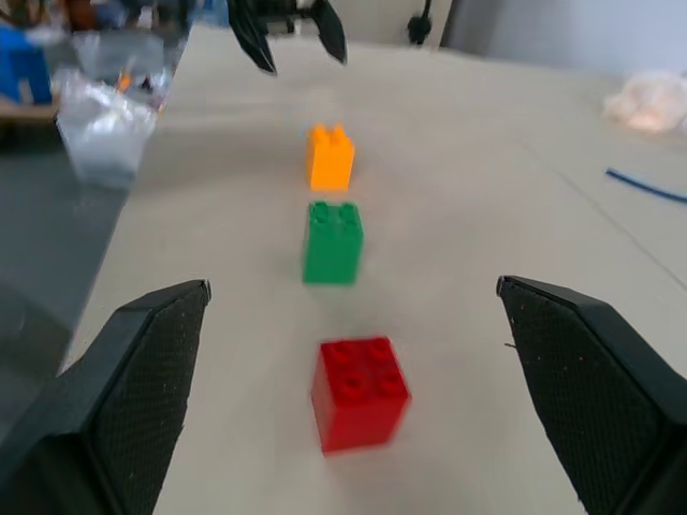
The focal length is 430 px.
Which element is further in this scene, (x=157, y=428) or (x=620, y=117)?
(x=620, y=117)

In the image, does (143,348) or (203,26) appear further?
(203,26)

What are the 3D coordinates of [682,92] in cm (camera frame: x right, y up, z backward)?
(45.5, 21.8, -55.3)

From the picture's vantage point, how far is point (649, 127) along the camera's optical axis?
57.9 centimetres

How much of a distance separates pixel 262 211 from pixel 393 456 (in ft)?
0.618

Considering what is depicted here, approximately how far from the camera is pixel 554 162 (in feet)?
1.475

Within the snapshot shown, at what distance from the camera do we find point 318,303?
0.799 feet

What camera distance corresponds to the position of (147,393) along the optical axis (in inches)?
2.67

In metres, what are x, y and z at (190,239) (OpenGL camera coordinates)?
(-0.094, 0.011, -0.272)

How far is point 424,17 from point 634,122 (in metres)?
0.708

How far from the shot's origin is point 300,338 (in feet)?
0.727

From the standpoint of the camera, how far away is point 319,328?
0.229 metres

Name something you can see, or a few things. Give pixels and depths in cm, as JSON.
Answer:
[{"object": "red cube", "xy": [360, 394], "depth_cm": 15.7}, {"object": "orange-yellow cube", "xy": [330, 157], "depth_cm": 31.8}, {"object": "green cube", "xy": [332, 243], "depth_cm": 23.4}]

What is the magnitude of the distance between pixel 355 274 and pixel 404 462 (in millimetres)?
109

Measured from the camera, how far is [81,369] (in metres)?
0.061

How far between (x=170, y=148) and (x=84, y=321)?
19.1 centimetres

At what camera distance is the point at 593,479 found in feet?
0.226

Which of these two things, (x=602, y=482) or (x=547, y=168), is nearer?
(x=602, y=482)
